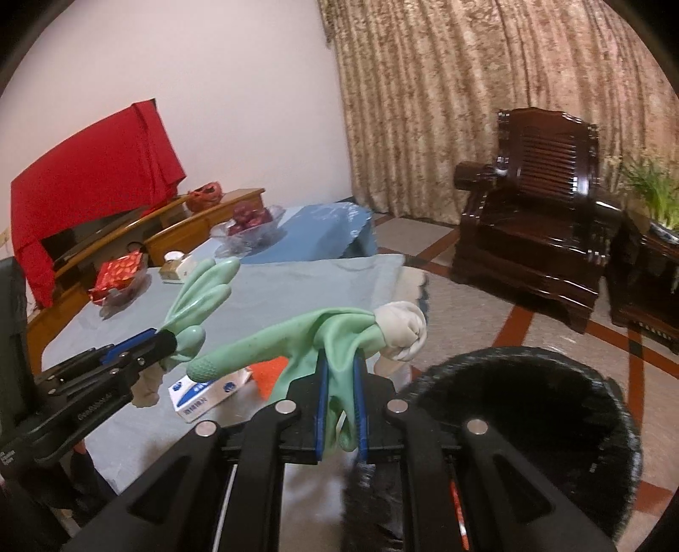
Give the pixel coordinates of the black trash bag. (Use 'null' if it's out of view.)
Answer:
(531,425)
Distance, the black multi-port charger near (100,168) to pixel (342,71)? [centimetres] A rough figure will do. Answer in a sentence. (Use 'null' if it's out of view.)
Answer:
null
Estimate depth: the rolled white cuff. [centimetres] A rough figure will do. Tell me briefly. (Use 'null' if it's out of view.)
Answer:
14 cm.
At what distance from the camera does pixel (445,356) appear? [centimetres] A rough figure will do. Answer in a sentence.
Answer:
That's 93 cm.
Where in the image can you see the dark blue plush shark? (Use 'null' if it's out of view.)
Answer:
null
